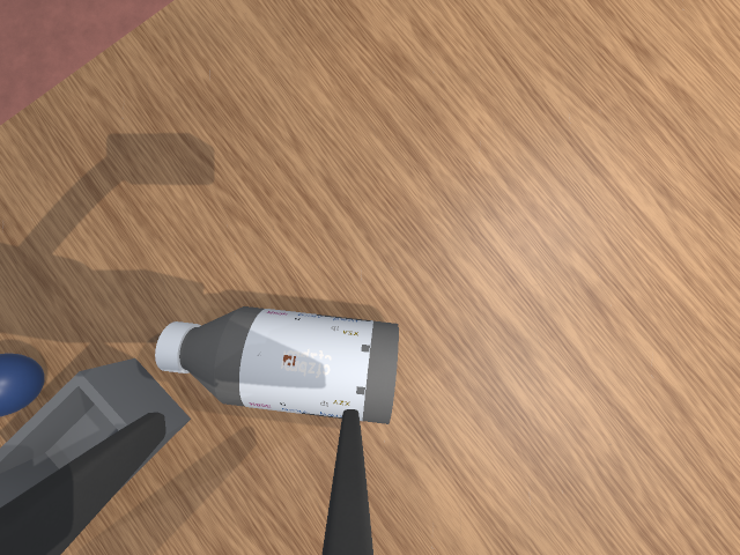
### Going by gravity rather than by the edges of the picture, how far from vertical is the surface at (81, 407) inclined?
about 1 deg

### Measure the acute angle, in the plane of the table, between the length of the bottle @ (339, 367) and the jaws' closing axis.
about 7 deg

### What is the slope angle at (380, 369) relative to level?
about 13 deg

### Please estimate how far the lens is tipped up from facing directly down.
about 4 deg

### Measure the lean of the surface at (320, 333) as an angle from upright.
about 45 deg

